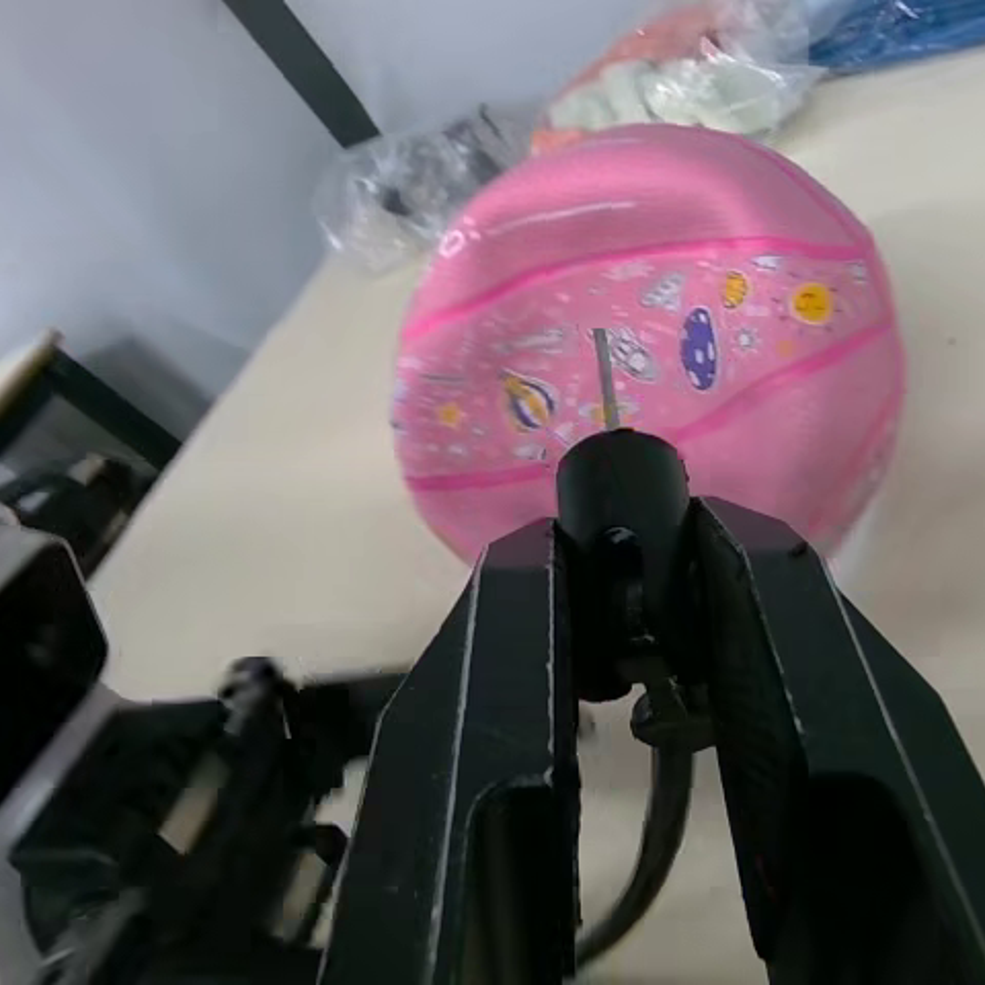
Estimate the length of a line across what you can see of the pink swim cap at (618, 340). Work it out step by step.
Physical size ≈ 15.3 cm
Endpoints: (400, 347), (895, 333)
Size in the image = √((895 - 400)² + (347 - 333)²) = 495 px
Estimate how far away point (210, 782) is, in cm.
16.1
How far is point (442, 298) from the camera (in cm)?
26.1
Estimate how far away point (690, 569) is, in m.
0.093
